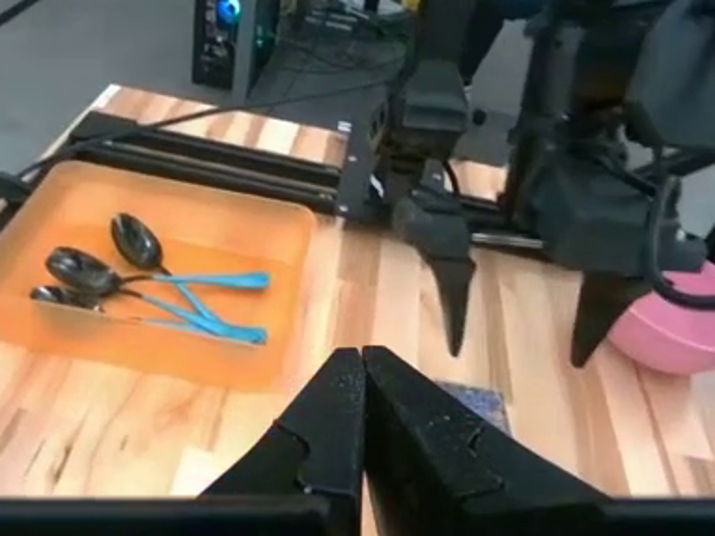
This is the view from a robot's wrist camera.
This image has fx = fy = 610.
1. Along the viewing direction, how far away is the spot at column 92, row 25? Report lengths in centimetres. A rough figure will do.
291 cm
2. For this image, determine the depth of the spot at column 581, row 324. Report lengths in centimetres. A rough figure will do.
41 cm
3. depth from camera for the spot at column 323, row 144
Report lengths in centimetres. A rough figure will do.
81 cm
4. At what distance from the camera does the spot at column 234, row 226 appear? Report lengths in centimetres. A rough figure will do.
62 cm
5. Between the spot at column 678, row 316 and the spot at column 30, row 131, how much farther out is the latter? Report lengths in centimetres. A rough figure will do.
151 cm
